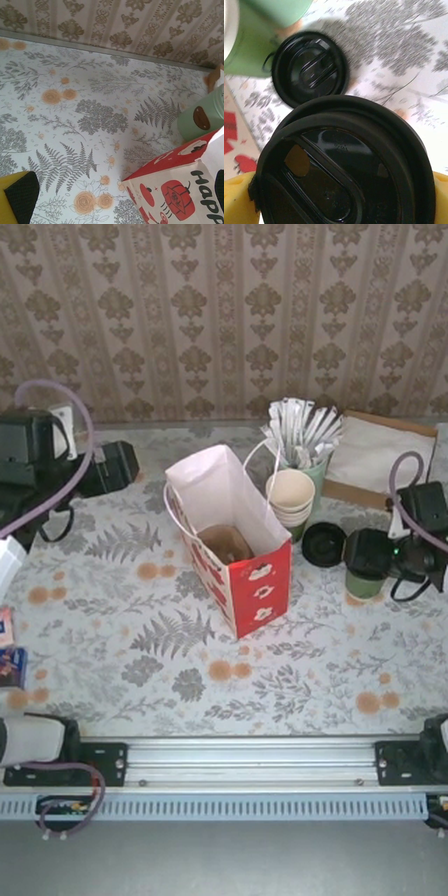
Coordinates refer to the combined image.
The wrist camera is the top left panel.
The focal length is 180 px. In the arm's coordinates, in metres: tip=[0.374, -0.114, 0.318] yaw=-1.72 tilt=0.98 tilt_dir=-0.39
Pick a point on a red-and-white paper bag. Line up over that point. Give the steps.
Red-and-white paper bag: at (182, 189)
Going straight down, the gripper lands at: (73, 199)
Gap right in the image: about 0.099 m
Gap up in the image: about 0.004 m
Image right, in the arm's axes = (cos(yaw), sin(yaw)) = (cos(-1.72), sin(-1.72)) = (-0.149, -0.989)
Image up, in the arm's axes = (-sin(yaw), cos(yaw)) = (0.989, -0.149)
Move = gap right * image right + gap up * image up = 0.099 * (-0.149, -0.989) + 0.004 * (0.989, -0.149) = (-0.011, -0.099) m
New position = tip + move = (0.374, -0.114) + (-0.011, -0.099) = (0.363, -0.213) m
Length of the move = sqrt((-0.011)^2 + (-0.099)^2) = 0.100 m
Lined up already (within 0.02 m)? 0.100 >= 0.02, so no
